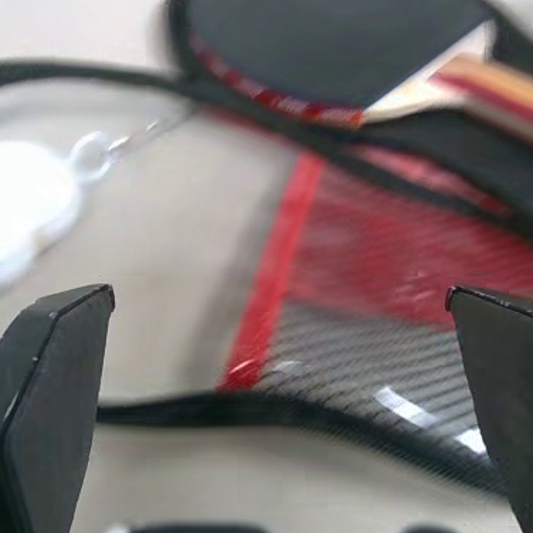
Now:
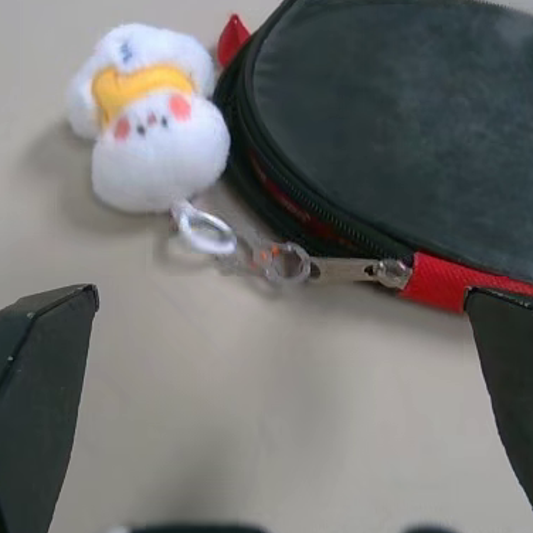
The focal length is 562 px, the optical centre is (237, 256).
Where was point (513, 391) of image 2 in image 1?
on the gripper
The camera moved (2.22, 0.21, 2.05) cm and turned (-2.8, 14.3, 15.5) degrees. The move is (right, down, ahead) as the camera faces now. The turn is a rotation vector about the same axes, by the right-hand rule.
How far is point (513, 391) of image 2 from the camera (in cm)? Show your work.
Same point in image 1: it moves with the camera, so can't triangulate
Depth ≈ 8.7 cm
